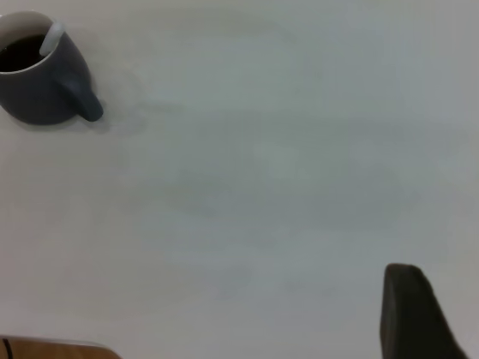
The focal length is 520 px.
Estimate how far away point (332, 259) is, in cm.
47.4
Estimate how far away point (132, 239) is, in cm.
47.8
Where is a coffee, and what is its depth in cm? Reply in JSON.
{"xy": [20, 55], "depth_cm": 49.7}
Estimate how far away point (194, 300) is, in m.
0.453
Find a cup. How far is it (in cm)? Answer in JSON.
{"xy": [46, 92], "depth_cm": 49.3}
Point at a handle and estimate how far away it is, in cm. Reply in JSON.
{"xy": [84, 101], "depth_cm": 50.5}
